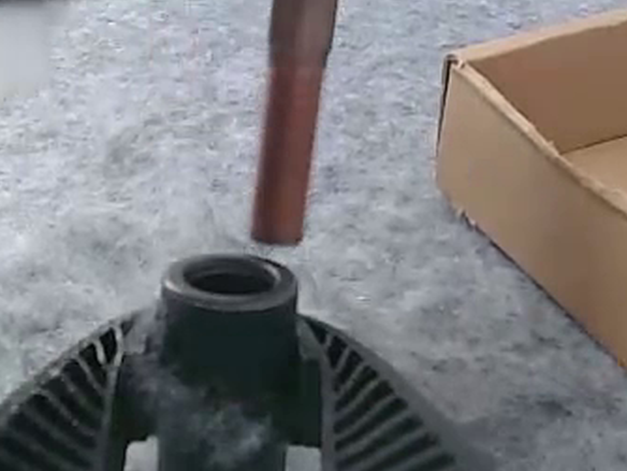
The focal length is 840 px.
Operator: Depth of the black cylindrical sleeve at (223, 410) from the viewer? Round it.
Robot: about 4in
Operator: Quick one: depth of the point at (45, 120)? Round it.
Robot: about 11in
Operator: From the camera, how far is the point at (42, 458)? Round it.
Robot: about 4in
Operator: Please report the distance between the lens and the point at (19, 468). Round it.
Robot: about 4in
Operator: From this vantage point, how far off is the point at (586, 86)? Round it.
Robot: about 10in
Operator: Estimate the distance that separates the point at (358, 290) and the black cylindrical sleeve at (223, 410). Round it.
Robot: about 4in
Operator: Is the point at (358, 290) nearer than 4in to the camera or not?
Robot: no
